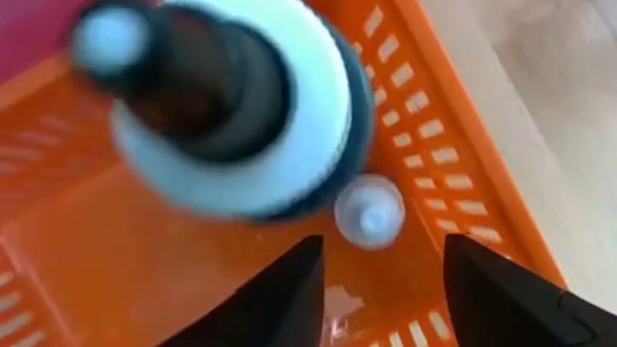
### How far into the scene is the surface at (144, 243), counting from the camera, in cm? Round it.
15 centimetres

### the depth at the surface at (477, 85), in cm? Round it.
14 centimetres

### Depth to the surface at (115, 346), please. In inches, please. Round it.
6 inches

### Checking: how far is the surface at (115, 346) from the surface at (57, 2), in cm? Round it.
11 centimetres

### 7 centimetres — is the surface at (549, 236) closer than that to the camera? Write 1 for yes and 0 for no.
0

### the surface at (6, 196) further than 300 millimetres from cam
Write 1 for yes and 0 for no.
0

